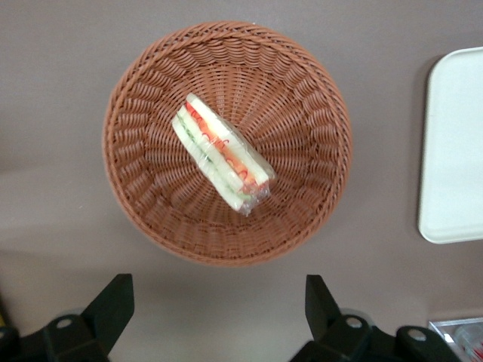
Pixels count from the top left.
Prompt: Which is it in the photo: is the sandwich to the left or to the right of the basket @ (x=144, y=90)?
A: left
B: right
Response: B: right

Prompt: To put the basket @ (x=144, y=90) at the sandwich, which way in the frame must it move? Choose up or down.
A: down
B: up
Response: A: down

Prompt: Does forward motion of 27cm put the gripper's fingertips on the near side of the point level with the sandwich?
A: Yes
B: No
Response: B: No

